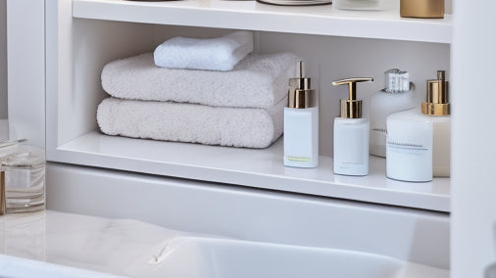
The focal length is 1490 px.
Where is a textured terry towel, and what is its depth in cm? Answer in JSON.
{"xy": [202, 82], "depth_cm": 205.3}
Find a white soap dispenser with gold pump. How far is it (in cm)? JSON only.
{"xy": [351, 133], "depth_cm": 193.8}
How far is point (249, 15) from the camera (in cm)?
196.2
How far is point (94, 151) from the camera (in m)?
2.054
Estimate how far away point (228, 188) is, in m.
1.980
